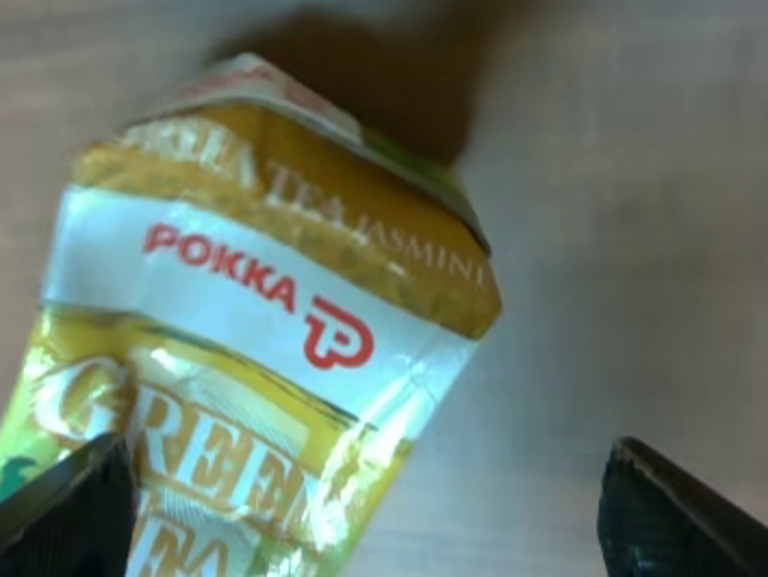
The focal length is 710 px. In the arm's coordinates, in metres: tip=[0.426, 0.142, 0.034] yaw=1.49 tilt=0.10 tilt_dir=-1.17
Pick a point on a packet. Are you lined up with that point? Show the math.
Packet: pixel (272, 306)
Going straight down, the gripper lands at: (362, 473)
Offset right in the image ≈ -0.011 m
Offset up in the image ≈ 0.024 m
Image right, in the arm's axes = (cos(yaw), sin(yaw)) = (cos(1.49), sin(1.49)) = (0.081, 0.997)
Image up, in the arm's axes = (-sin(yaw), cos(yaw)) = (-0.997, 0.081)
Move = offset right × image right + offset up × image up = -0.011 × (0.081, 0.997) + 0.024 × (-0.997, 0.081) = (-0.025, -0.009) m
Target = tip + move = (0.426, 0.142) + (-0.025, -0.009) = (0.401, 0.133) m
Distance to move = √((-0.025)² + (-0.009)²) = 0.027 m
Lined up (within 0.02 m)? 0.027 ≥ 0.02, so no
